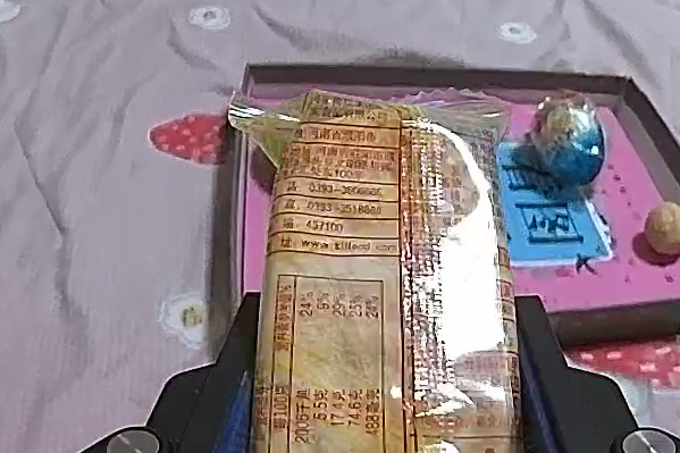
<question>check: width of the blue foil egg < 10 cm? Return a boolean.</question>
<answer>true</answer>
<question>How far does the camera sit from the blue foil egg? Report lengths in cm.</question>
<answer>45.5 cm</answer>
